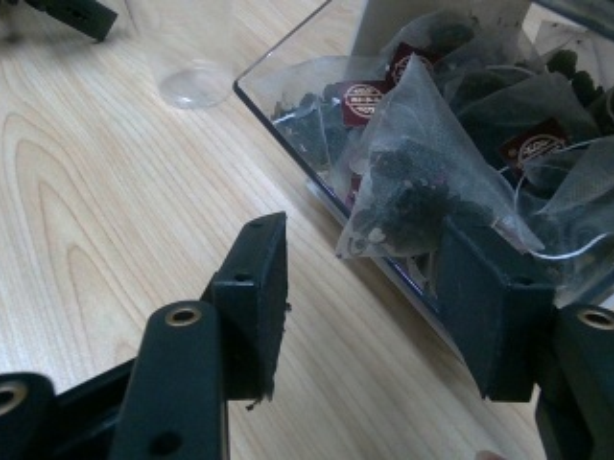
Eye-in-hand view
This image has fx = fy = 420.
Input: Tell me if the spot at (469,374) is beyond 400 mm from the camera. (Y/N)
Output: N
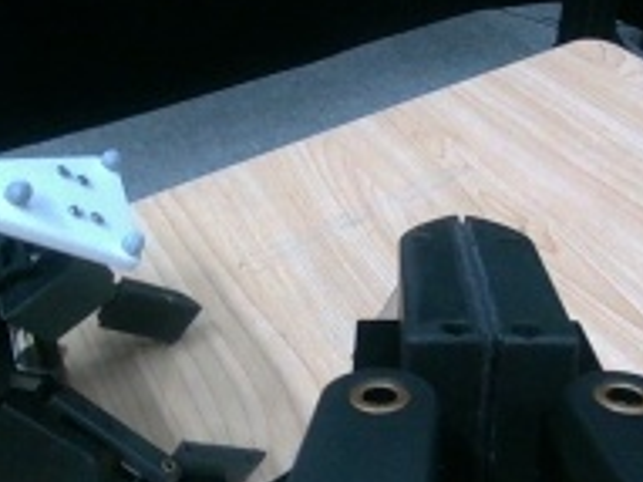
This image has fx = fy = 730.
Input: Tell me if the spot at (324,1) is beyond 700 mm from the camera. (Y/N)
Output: Y
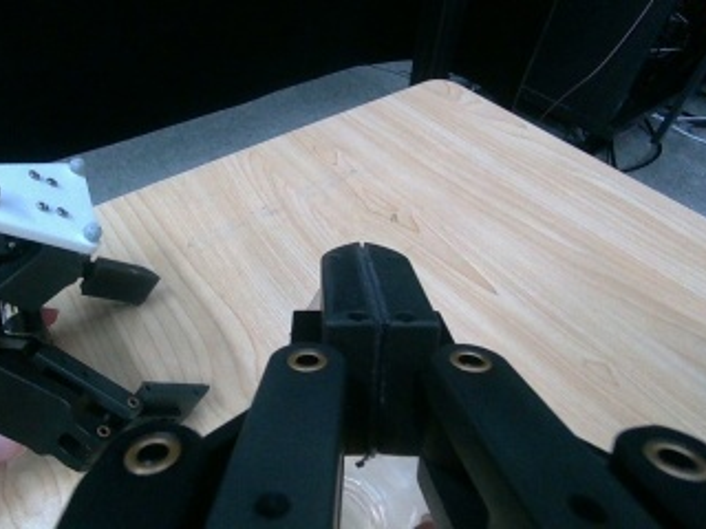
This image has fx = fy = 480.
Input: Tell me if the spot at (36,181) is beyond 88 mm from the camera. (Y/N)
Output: Y
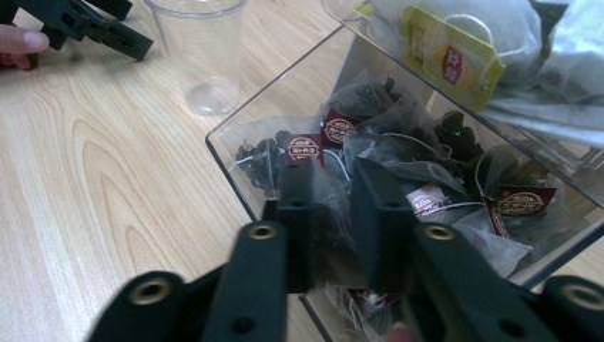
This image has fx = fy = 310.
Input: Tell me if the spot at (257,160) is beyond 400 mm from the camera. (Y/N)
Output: N
